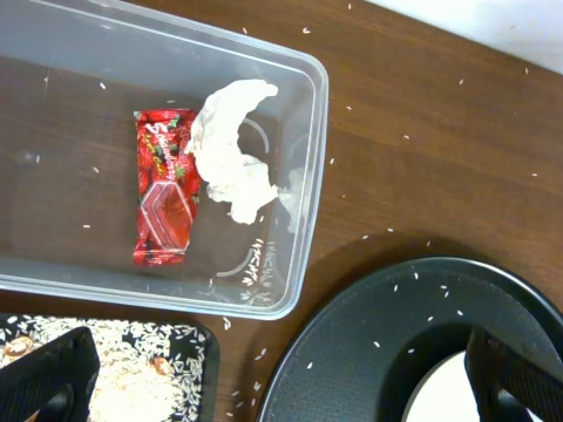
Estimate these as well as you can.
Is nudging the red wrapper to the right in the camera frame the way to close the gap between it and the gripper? yes
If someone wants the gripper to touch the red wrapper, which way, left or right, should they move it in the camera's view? left
